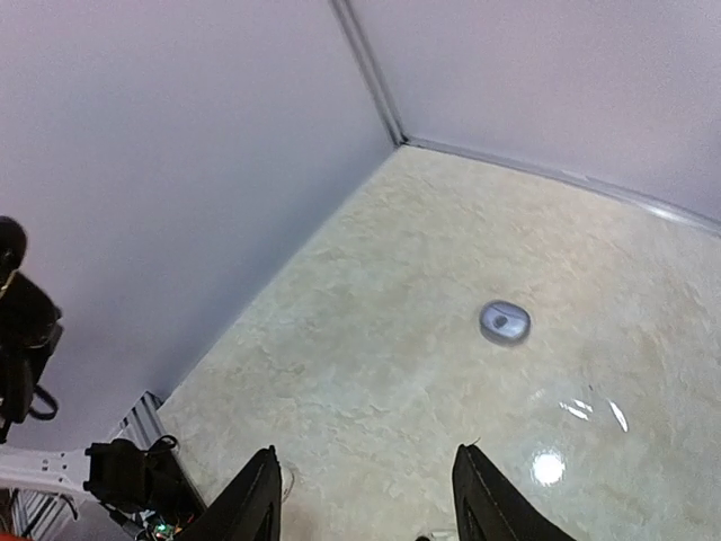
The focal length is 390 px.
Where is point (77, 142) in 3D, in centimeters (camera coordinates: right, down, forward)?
(-38.9, -17.2, 40.5)

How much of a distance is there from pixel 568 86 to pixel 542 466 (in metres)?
0.485

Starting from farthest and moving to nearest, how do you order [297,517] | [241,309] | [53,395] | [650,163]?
[241,309] → [53,395] → [650,163] → [297,517]

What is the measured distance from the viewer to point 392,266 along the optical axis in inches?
22.65

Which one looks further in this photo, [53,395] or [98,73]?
[53,395]

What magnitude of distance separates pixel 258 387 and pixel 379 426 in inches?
7.80

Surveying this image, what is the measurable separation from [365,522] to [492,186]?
522 millimetres

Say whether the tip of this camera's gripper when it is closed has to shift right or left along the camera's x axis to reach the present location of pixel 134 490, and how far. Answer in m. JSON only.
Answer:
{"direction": "left", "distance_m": 0.273}

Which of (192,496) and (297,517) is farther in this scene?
(192,496)

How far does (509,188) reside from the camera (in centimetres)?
58.1

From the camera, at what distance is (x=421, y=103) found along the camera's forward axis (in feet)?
2.263

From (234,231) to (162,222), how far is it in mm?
134

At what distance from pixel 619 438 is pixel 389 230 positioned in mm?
454

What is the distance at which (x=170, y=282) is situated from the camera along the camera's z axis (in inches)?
23.01

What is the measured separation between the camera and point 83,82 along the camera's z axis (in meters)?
0.380

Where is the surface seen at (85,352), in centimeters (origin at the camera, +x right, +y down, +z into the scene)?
(-45.3, 13.6, 50.6)

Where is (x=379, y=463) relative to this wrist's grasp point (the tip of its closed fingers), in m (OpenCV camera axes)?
(0.018, 0.168, 0.306)

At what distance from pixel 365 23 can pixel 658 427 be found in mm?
754

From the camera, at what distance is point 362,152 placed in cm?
77.4

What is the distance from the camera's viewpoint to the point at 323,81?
0.645m

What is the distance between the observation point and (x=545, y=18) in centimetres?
38.8

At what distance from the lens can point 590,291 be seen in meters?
0.424

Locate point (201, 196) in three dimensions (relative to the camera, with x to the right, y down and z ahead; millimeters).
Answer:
(-258, -116, 573)

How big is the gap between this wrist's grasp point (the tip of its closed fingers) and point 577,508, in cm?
34.1

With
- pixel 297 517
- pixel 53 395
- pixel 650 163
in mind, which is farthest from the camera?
pixel 53 395

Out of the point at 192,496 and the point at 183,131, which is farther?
the point at 183,131

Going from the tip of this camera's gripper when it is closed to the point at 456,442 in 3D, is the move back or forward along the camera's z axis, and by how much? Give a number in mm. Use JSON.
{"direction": "forward", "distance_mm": 290}
